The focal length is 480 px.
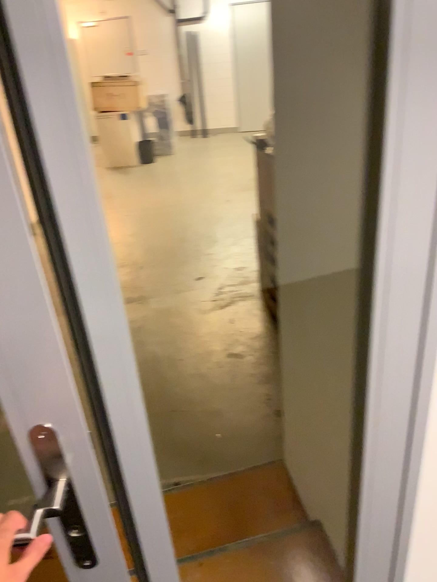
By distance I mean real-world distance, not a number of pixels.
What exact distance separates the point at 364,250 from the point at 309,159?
0.24m

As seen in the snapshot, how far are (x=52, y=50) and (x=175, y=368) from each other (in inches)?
103

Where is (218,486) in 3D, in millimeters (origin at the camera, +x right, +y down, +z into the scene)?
(4, 896, 2148)

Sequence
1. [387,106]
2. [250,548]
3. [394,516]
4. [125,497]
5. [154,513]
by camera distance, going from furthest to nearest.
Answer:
[250,548] → [394,516] → [154,513] → [125,497] → [387,106]

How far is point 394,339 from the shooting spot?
86cm

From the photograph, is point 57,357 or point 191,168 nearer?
point 57,357

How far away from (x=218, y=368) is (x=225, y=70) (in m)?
1.72

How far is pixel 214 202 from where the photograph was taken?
9.75ft

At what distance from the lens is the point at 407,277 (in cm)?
78

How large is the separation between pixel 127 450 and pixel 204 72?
2.31 metres

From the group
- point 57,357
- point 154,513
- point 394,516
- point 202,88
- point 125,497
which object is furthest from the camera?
point 202,88

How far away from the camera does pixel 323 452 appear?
5.03 feet

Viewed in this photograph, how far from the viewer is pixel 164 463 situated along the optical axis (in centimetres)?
238

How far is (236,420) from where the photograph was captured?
2.62m

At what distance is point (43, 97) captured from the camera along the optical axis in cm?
60

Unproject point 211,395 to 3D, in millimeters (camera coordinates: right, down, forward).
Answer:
(-34, 642, 2799)

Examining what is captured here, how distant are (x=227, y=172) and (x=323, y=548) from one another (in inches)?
79.2

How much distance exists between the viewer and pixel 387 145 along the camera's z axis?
0.72m

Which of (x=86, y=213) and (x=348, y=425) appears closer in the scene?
(x=86, y=213)

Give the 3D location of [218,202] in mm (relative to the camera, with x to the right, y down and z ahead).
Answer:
(6, -506, 2975)

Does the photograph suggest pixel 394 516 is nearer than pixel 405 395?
No

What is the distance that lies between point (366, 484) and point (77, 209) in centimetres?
85

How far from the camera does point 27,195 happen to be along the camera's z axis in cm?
53
